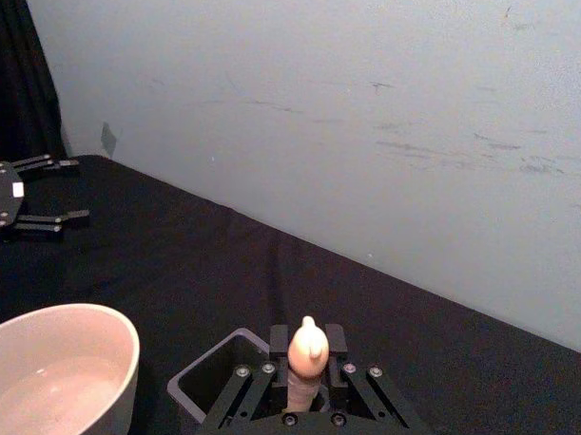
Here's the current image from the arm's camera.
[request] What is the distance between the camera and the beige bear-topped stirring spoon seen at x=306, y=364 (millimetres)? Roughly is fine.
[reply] 140
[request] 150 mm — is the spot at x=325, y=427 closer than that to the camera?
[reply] yes
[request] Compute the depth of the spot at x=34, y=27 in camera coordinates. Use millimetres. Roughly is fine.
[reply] 796
